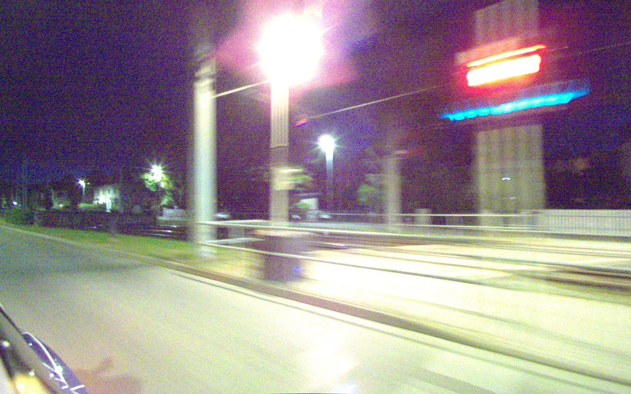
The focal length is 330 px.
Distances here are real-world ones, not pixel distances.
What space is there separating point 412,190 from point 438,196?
5.56 ft

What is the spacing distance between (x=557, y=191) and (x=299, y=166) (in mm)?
31215

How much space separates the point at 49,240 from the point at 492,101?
17.3 meters

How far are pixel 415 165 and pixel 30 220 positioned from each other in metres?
28.7

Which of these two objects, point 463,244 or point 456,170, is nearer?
point 463,244

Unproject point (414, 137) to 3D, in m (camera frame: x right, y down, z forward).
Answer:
(6.92, -3.79, 21.72)

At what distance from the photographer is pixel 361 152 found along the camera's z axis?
45726 mm

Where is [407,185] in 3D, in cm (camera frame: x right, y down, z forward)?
(631, -65, 2129)

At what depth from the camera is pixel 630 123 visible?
28305mm

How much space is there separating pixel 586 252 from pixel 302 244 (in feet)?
25.5

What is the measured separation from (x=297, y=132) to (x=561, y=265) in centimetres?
2533

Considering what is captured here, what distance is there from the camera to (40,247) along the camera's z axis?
468 inches

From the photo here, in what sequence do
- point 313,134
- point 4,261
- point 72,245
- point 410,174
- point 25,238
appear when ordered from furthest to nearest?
1. point 313,134
2. point 410,174
3. point 25,238
4. point 72,245
5. point 4,261

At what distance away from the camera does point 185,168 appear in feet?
129

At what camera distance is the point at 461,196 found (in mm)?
20324

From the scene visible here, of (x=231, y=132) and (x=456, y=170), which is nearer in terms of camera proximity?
(x=456, y=170)

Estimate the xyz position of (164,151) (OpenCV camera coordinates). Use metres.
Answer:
(-19.94, -5.86, 44.68)

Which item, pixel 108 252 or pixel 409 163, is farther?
pixel 409 163

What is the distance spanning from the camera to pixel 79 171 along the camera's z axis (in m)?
32.8

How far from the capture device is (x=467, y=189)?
19675mm

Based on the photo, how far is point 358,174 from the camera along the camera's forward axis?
42050 mm

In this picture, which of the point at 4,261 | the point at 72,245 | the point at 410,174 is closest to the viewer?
the point at 4,261

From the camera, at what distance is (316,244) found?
12.4m
